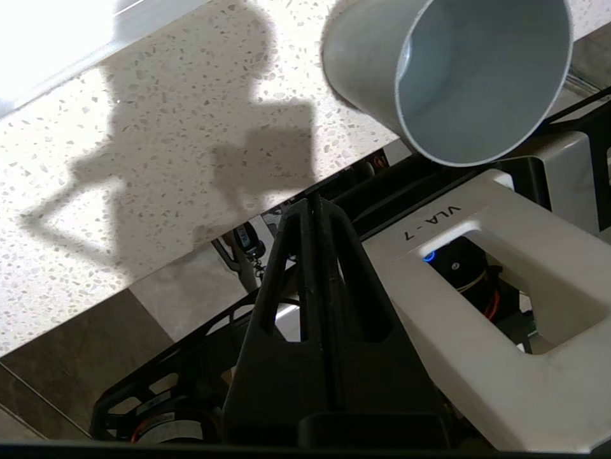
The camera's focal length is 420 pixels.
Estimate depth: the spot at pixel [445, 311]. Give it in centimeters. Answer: 32.8 cm.
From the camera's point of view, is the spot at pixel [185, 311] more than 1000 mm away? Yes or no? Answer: Yes.
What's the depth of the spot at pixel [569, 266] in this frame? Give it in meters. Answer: That's 0.316 m.
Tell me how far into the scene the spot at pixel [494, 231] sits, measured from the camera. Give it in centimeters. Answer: Around 37.8 cm.
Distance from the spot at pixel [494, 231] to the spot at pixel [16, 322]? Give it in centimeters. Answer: Best guess: 38.9 cm.
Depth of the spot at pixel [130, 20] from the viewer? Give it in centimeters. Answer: Close to 24.0 cm.
